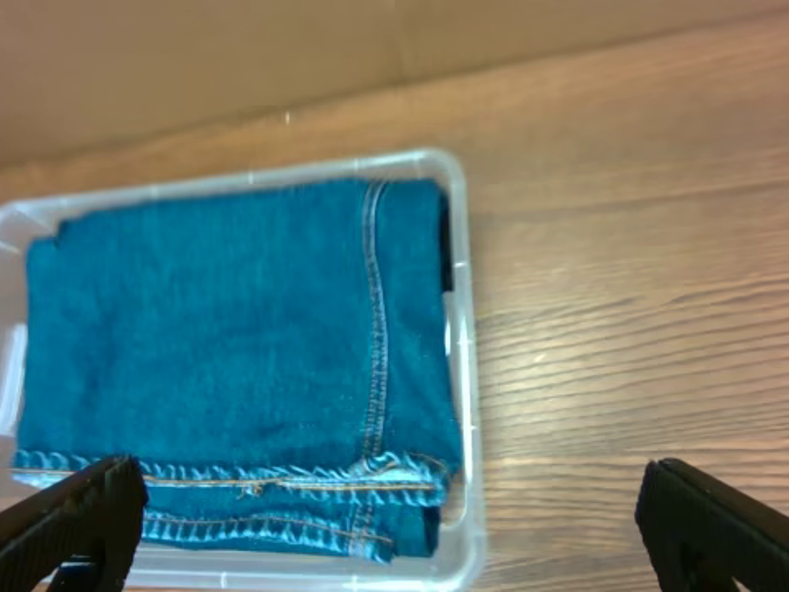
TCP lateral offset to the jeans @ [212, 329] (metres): left by 0.125
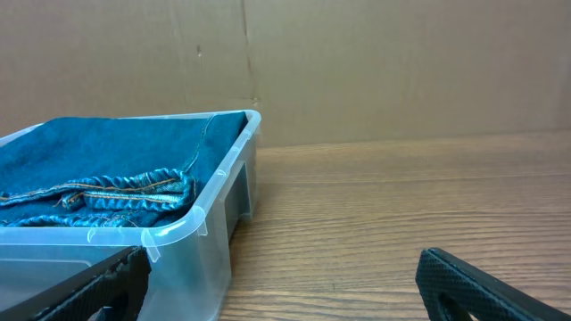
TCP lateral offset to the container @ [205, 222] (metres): left by 0.062
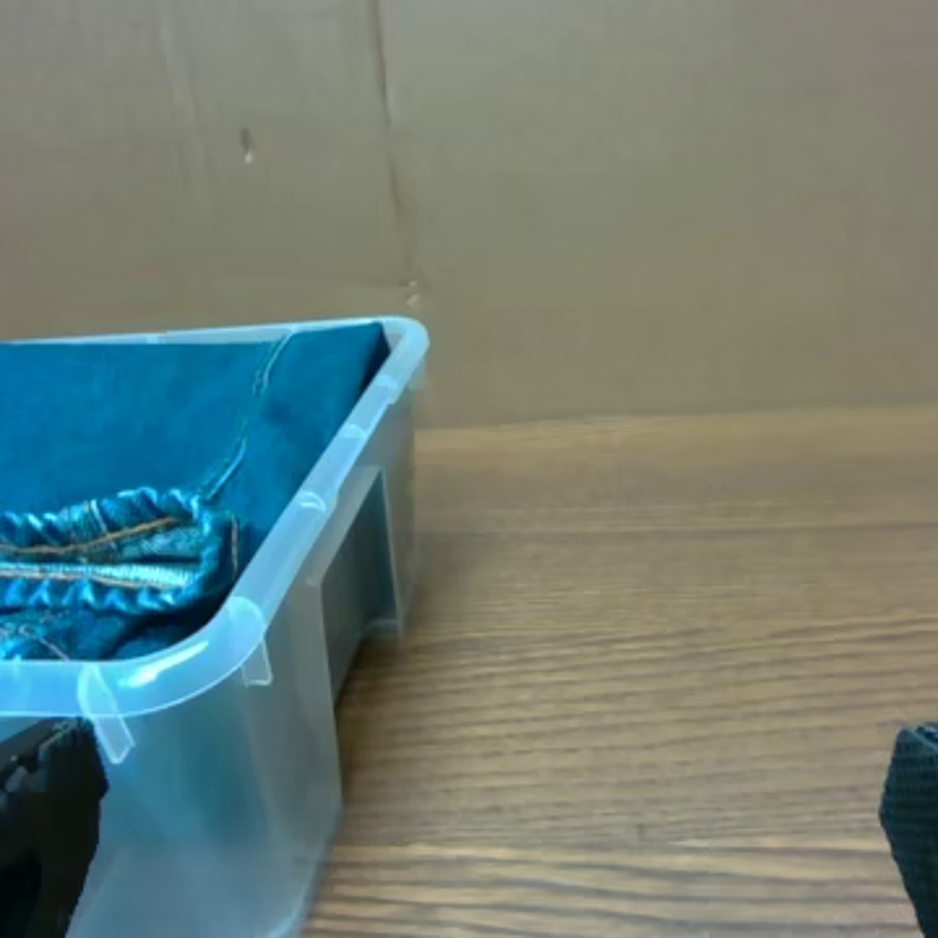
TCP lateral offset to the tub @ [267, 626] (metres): left by 0.059
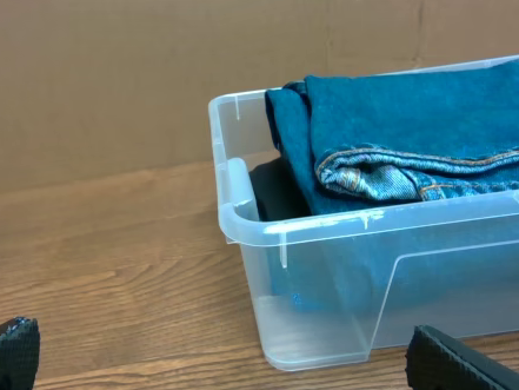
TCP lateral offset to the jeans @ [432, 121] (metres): right by 0.161
